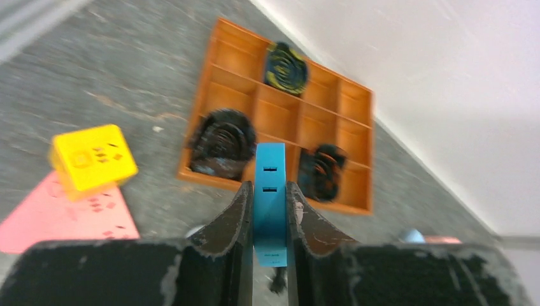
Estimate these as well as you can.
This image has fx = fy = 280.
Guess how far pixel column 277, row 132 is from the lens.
about 49 cm
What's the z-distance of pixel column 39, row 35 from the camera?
about 35 cm
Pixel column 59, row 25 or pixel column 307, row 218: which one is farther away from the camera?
pixel column 59, row 25
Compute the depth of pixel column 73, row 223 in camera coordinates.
about 30 cm
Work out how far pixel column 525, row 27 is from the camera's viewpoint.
about 40 cm
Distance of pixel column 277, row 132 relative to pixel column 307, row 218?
about 40 cm
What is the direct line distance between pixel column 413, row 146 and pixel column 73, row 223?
about 69 cm
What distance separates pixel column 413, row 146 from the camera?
about 68 cm
